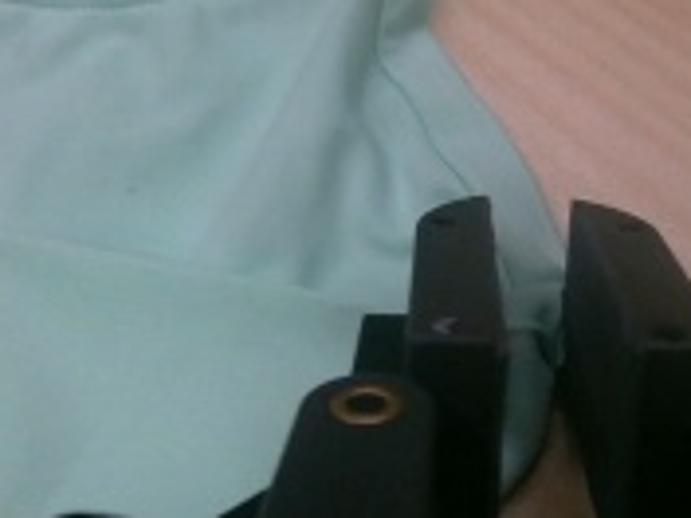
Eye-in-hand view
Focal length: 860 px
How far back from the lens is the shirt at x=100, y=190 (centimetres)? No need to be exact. The shirt at x=100, y=190 sits about 12 cm away.
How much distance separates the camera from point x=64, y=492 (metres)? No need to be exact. Maybe 0.09 m.
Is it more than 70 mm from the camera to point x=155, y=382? Yes.
